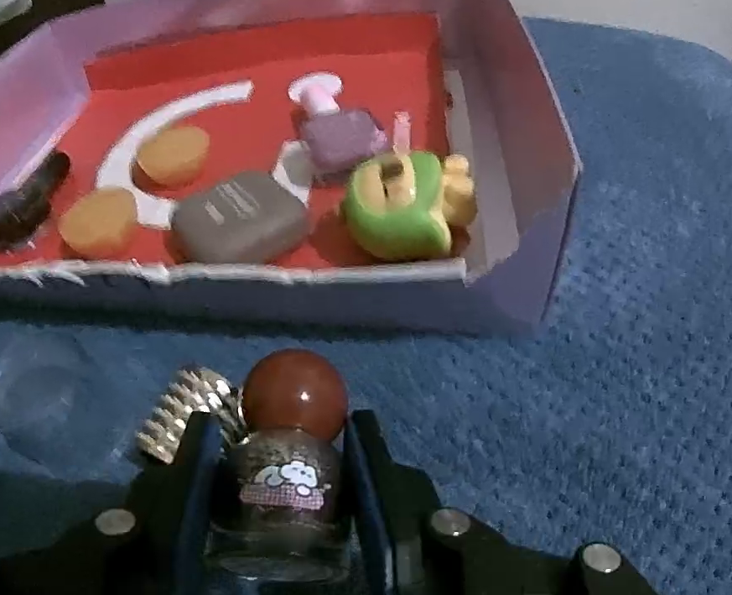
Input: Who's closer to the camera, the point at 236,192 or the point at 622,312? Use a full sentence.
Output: Comparing the point at 236,192 with the point at 622,312, the nearer to the camera is the point at 622,312.
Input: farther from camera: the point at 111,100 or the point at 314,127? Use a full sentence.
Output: Of the point at 111,100 and the point at 314,127, the one farther from the camera is the point at 111,100.
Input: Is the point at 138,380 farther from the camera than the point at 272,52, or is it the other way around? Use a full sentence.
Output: Given the point at 138,380 and the point at 272,52, the farther one from the lens is the point at 272,52.
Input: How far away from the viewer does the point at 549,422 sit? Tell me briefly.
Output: The depth of the point at 549,422 is 6 inches.
